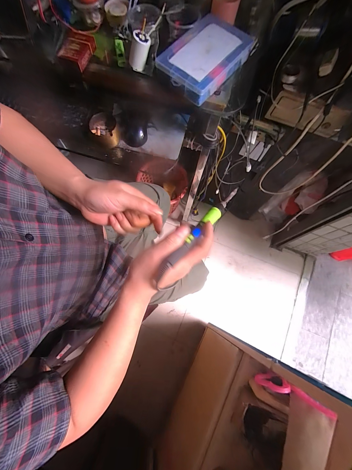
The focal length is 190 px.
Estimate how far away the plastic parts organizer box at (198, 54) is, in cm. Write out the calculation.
Opposite edges: (252, 37), (190, 100)
Physical span ≈ 19.5 cm
Span in pixels = sqrt((252 - 190)^2 + (100 - 37)^2) = 88 px
Distance from the camera = focal length * physical span / span in pixels = 190 * 19.5 / 88 = 42.1 cm
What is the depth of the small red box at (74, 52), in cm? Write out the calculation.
Opposite edges: (92, 35), (76, 65)
Physical span ≈ 8.0 cm
Span in pixels = sqrt((92 - 76)^2 + (65 - 35)^2) = 34 px
Distance from the camera = focal length * physical span / span in pixels = 190 * 8.0 / 34 = 44.7 cm
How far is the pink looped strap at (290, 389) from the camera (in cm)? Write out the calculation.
Opposite edges: (255, 374), (336, 417)
Physical span ≈ 20.3 cm
Span in pixels = sqrt((336 - 255)^2 + (417 - 374)^2) = 92 px
Distance from the camera = focal length * physical span / span in pixels = 190 * 20.3 / 92 = 41.9 cm
